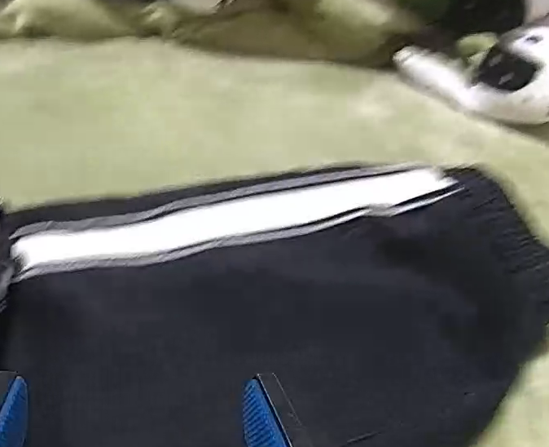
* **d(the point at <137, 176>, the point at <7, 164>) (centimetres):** 13
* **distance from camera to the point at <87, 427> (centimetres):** 22
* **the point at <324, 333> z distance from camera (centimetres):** 28
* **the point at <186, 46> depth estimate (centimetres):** 73
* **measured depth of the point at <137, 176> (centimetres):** 43
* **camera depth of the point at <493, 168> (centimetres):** 53
